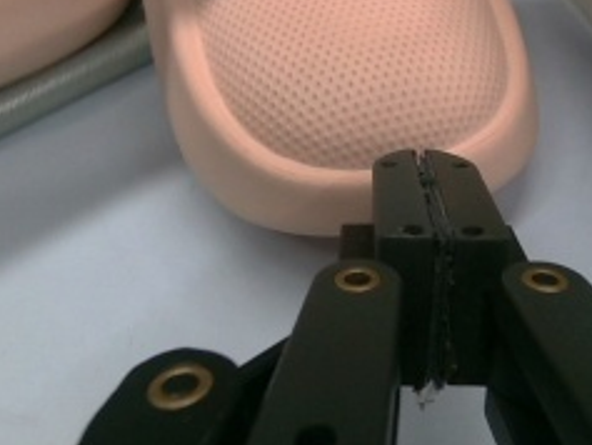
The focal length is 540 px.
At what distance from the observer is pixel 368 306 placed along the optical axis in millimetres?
70

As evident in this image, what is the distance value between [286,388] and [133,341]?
0.258 ft

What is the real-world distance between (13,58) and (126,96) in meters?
0.028

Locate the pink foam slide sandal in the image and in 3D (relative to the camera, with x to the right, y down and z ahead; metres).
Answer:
(338, 56), at (0.010, -0.038, 0.122)

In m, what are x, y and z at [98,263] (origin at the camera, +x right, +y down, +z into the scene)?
(-0.046, 0.010, 0.139)

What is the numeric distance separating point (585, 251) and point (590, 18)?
56 mm

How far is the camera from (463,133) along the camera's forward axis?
0.355 ft

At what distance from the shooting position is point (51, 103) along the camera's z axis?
0.530ft

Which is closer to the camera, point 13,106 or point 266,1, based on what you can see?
point 266,1

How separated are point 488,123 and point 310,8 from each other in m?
0.051

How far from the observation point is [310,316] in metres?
0.069

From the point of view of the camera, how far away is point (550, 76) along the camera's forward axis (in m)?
0.150

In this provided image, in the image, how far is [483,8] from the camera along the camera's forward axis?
0.129 m

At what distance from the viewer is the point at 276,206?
117 millimetres

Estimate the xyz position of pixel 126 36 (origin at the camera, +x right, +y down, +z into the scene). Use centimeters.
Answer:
(-4.9, -5.5, 16.5)

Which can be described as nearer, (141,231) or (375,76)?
(375,76)

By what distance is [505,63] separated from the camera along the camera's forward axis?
0.125 metres

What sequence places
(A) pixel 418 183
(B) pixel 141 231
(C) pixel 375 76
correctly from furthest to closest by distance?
(B) pixel 141 231, (C) pixel 375 76, (A) pixel 418 183
